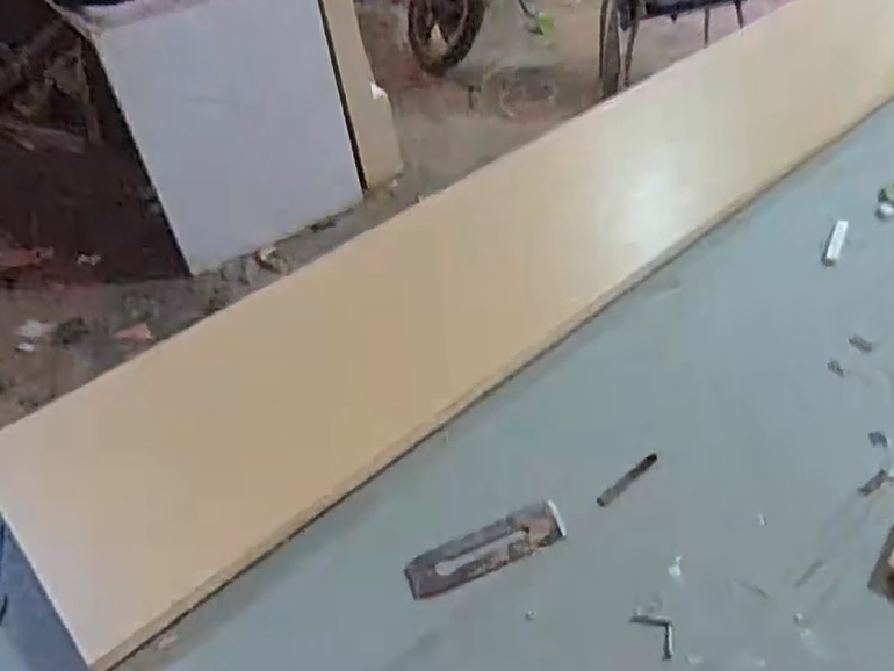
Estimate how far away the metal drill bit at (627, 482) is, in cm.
76.3
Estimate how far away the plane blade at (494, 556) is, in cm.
71.8
